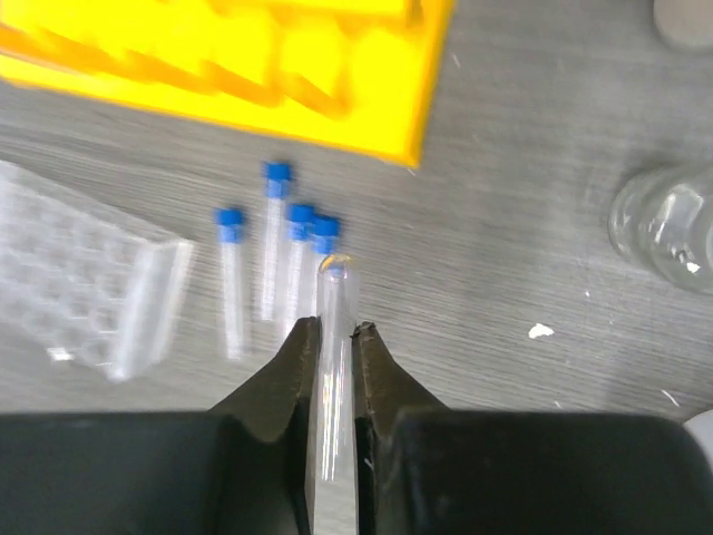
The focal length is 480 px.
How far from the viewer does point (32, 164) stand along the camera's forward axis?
0.275 meters

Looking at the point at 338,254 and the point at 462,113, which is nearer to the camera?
the point at 462,113

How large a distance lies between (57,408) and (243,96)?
0.797ft

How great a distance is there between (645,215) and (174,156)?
8.72 inches

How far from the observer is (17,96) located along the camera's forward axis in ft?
0.883

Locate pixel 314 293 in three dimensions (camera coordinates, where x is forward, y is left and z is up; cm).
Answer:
(24.8, 2.2, -1.3)

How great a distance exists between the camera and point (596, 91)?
0.210m

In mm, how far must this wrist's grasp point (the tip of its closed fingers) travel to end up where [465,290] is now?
106

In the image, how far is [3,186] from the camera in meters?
0.281

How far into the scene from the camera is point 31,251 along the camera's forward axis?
0.926 feet

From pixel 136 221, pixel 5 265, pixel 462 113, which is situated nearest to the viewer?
pixel 462 113

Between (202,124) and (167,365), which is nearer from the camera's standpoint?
(202,124)

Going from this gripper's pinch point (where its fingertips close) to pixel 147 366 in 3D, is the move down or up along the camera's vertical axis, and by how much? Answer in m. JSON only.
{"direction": "down", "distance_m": 0.038}

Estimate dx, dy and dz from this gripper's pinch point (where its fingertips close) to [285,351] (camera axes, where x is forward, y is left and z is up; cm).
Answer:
(-3.6, 1.0, 0.0)

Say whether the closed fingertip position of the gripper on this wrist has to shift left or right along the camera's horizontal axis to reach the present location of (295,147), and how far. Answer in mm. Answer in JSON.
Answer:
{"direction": "left", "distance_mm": 23}

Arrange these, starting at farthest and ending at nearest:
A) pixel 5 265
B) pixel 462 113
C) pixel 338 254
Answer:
pixel 5 265 → pixel 338 254 → pixel 462 113

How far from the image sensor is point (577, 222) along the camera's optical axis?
0.723 feet

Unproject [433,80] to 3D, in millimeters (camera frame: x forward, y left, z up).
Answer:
(220, -35, 84)

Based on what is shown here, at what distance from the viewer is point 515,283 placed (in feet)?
0.756

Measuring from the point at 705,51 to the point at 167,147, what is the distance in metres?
0.251

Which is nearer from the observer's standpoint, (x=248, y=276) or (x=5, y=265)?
(x=248, y=276)

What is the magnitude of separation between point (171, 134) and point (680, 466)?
0.266 m

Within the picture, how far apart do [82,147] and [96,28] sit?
64 millimetres

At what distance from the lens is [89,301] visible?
11.00 inches

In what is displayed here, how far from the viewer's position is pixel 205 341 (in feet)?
0.886

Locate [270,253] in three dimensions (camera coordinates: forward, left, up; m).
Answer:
(0.252, 0.045, 0.007)

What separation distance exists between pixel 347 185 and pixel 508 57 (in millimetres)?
92
